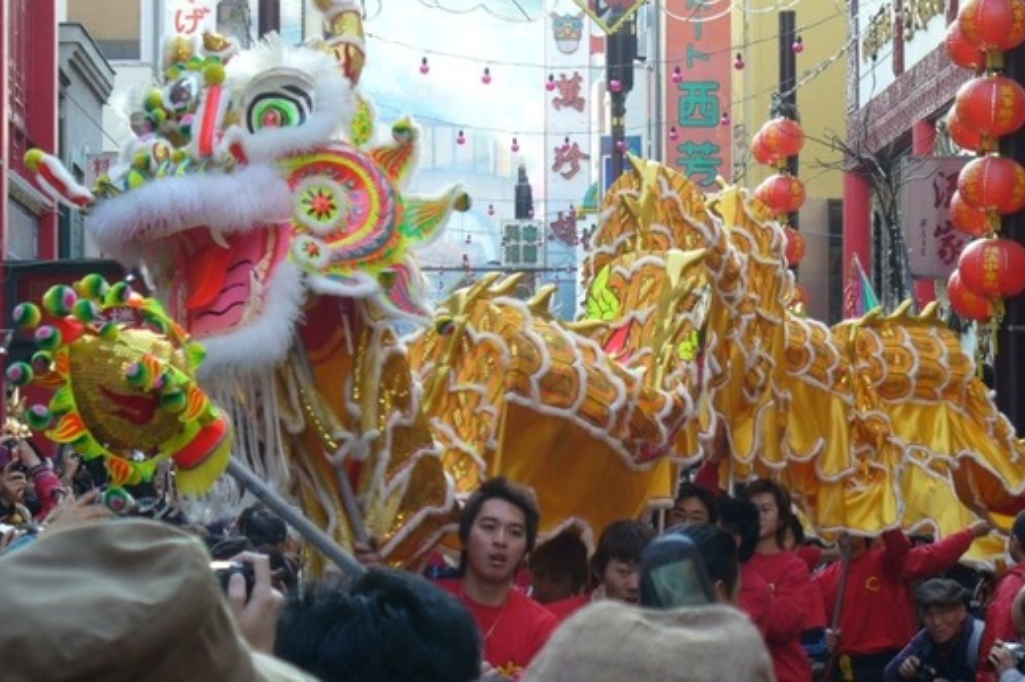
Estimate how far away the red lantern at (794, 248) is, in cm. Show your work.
Endpoints: (792, 227), (793, 267)
Real size ≈ 31.1 cm
Size in pixels = √((793 − 792)² + (267 − 227)²) = 40 px
Focal length ≈ 2450 px
Depth = focal length × real size ÷ size in pixels = 2450 × 31.1 ÷ 40 = 1904.9 cm
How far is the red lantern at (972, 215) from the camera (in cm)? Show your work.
Endpoints: (950, 198), (993, 233)
Real size ≈ 33.6 cm
Size in pixels = √((993 − 950)² + (233 − 198)²) = 55 px
Depth = focal length × real size ÷ size in pixels = 2450 × 33.6 ÷ 55 = 1496.7 cm
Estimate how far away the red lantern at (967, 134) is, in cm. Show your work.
Endpoints: (945, 119), (993, 150)
Real size ≈ 33.7 cm
Size in pixels = √((993 − 945)² + (150 − 119)²) = 57 px
Depth = focal length × real size ÷ size in pixels = 2450 × 33.7 ÷ 57 = 1448.5 cm
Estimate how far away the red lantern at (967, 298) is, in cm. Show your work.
Endpoints: (949, 278), (991, 319)
Real size ≈ 36.5 cm
Size in pixels = √((991 − 949)² + (319 − 278)²) = 59 px
Depth = focal length × real size ÷ size in pixels = 2450 × 36.5 ÷ 59 = 1515.7 cm
